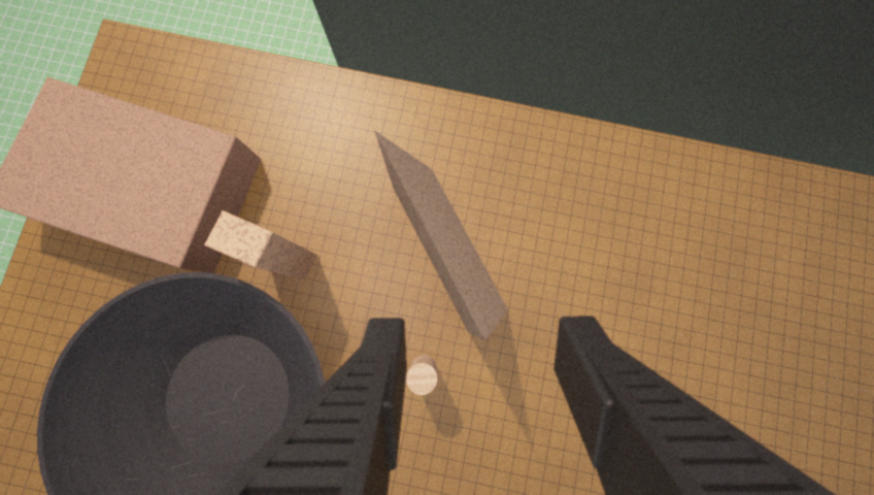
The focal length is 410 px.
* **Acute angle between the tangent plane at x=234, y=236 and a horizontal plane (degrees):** 0 degrees
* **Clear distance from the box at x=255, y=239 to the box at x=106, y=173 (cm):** 3.8cm
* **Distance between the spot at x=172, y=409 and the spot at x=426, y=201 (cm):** 24.6cm
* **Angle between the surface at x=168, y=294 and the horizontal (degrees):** 59 degrees
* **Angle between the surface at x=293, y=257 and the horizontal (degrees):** 90 degrees
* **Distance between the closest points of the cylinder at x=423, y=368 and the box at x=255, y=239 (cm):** 10.7cm
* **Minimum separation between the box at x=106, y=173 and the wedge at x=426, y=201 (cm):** 11.3cm
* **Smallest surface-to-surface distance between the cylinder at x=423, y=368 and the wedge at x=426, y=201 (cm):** 3.4cm
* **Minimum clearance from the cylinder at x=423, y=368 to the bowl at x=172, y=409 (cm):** 5.1cm
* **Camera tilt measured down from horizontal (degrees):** 81 degrees
